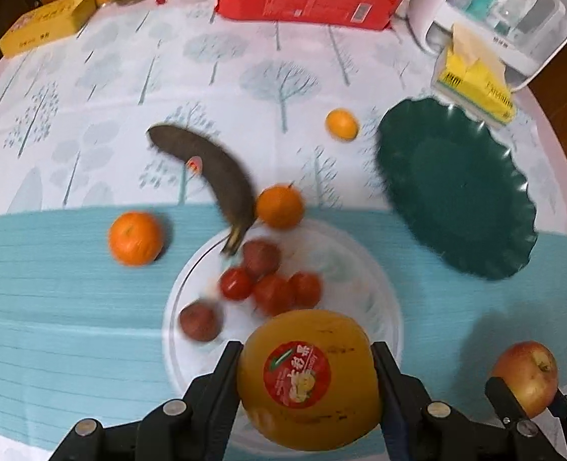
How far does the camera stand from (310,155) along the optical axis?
1.018ft

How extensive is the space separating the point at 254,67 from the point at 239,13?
0.423 ft

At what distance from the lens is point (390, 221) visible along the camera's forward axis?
0.969ft

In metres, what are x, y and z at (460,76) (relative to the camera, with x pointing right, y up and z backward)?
(0.251, 0.237, -0.361)

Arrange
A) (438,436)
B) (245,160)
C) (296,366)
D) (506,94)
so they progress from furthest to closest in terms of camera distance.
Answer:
(506,94) → (245,160) → (296,366) → (438,436)

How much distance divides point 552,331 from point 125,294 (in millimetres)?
498

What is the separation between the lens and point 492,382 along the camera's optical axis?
0.554 feet

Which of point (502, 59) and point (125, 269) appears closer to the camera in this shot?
point (125, 269)

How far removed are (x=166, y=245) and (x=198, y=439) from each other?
212mm

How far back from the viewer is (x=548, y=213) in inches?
14.01

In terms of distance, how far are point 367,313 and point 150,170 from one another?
0.795 feet

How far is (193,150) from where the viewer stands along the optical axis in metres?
0.261

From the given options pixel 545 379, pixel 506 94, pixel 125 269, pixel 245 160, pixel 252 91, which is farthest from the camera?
pixel 506 94

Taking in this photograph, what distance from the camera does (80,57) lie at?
1.106 feet

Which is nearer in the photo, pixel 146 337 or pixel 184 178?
pixel 146 337

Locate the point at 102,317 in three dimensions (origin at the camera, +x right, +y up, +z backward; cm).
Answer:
(-15.4, -6.7, -22.2)

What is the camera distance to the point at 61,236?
0.791ft

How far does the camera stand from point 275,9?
1.248 feet

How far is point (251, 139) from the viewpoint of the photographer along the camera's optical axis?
0.307 meters

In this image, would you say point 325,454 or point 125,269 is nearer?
point 325,454

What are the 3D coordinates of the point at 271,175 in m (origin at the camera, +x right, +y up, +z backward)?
(-0.011, 0.053, -0.294)

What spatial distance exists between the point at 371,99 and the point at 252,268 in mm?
272

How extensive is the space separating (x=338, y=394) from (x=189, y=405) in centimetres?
4.2
